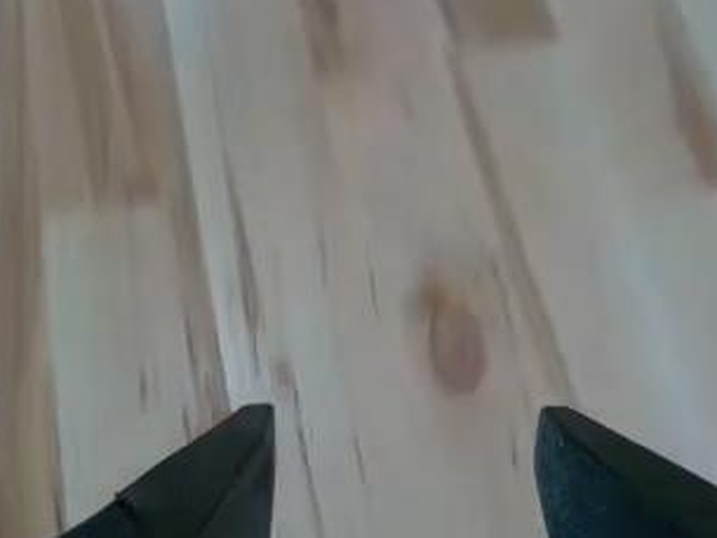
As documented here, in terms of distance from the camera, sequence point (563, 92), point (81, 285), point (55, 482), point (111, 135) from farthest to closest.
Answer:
1. point (563, 92)
2. point (111, 135)
3. point (81, 285)
4. point (55, 482)

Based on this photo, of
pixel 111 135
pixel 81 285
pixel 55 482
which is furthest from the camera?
pixel 111 135

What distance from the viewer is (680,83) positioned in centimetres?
26.6

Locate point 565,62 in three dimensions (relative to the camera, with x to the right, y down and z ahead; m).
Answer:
(0.070, -0.070, 0.263)

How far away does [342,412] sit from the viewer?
7.96 inches

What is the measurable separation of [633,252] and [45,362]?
0.173 meters

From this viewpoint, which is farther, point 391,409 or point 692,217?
point 692,217

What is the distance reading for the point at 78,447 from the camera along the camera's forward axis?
0.189m

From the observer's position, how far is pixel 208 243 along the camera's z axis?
0.218m

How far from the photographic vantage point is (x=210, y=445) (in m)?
0.089

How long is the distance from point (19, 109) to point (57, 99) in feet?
0.037

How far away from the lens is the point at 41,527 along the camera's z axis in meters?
0.180

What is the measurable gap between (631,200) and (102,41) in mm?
174

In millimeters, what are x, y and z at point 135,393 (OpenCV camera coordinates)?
(-58, 33, 197)

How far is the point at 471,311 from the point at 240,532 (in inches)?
5.84

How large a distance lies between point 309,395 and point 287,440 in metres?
0.013

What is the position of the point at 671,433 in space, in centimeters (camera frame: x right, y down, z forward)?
(8.8, 4.6, 21.2)

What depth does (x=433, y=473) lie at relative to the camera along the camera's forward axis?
19.9 centimetres

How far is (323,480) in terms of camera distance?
19.4cm

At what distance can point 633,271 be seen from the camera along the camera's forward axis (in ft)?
0.762

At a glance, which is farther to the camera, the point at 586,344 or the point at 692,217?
the point at 692,217

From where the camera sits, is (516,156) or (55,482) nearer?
(55,482)

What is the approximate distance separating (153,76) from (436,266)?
0.105m
